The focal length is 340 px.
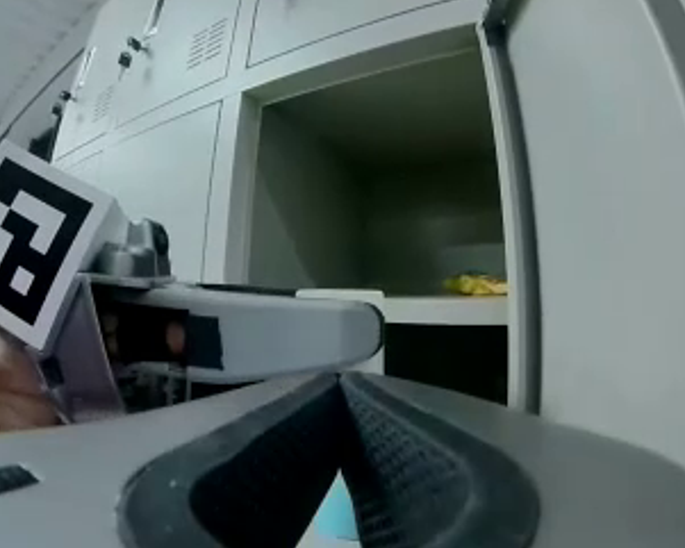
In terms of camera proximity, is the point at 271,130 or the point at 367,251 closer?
the point at 271,130

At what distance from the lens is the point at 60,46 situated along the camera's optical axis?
1908 mm

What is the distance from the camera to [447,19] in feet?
0.728

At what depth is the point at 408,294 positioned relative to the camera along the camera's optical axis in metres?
0.648

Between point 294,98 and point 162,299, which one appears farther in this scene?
point 294,98

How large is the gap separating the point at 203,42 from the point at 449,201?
0.487 m

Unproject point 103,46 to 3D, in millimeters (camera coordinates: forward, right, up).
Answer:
(548, -527, 467)

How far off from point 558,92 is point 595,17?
61mm

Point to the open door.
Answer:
(681, 173)

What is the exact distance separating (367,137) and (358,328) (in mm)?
412

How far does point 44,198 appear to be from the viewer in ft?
0.348

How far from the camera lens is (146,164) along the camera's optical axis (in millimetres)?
396

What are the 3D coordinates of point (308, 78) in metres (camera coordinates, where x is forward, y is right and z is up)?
(0.294, -0.033, 0.187)

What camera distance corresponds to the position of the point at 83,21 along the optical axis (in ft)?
5.614

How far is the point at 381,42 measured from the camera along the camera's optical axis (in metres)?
0.249

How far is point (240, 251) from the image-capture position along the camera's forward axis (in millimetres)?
328

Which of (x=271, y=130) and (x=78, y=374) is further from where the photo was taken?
(x=271, y=130)

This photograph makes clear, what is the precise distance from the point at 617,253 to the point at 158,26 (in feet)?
2.169
